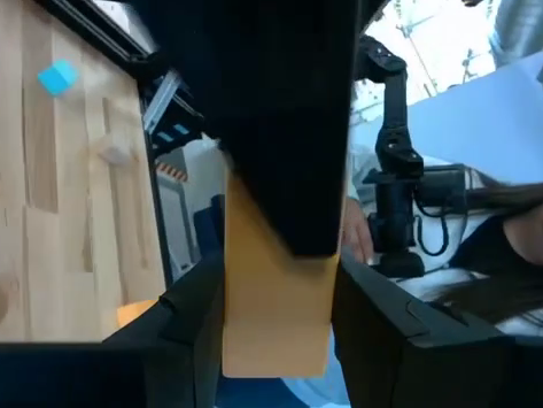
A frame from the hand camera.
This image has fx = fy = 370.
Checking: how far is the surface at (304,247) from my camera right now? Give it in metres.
In this image, the depth of the surface at (304,247) is roughly 0.091 metres.
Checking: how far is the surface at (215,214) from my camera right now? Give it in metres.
In this image, the depth of the surface at (215,214) is roughly 1.417 metres.
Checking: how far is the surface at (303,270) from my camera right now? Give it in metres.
In this image, the depth of the surface at (303,270) is roughly 0.095 metres.
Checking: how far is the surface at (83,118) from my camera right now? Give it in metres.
In this image, the depth of the surface at (83,118) is roughly 0.488 metres.
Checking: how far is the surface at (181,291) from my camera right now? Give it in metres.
In this image, the depth of the surface at (181,291) is roughly 0.077 metres.
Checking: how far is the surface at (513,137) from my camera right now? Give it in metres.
In this image, the depth of the surface at (513,137) is roughly 1.824 metres.
